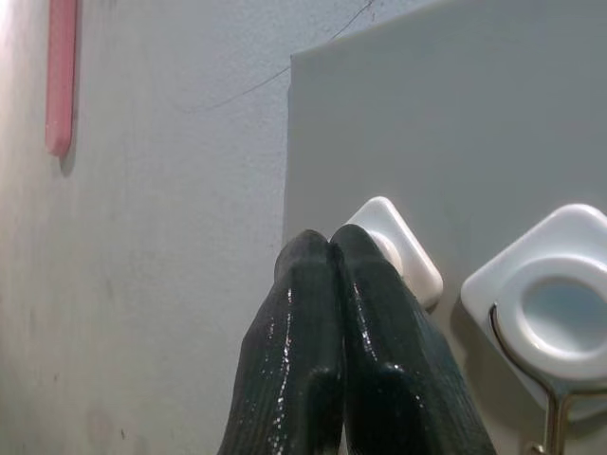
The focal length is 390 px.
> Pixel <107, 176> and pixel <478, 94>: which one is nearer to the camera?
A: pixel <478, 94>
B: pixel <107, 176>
A
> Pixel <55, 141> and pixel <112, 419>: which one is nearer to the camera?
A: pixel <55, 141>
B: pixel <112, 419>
B
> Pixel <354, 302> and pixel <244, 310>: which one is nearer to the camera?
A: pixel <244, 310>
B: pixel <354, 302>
B
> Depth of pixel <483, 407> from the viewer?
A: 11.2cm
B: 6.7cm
A
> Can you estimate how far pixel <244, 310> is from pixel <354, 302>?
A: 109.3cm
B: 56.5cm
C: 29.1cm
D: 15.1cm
D
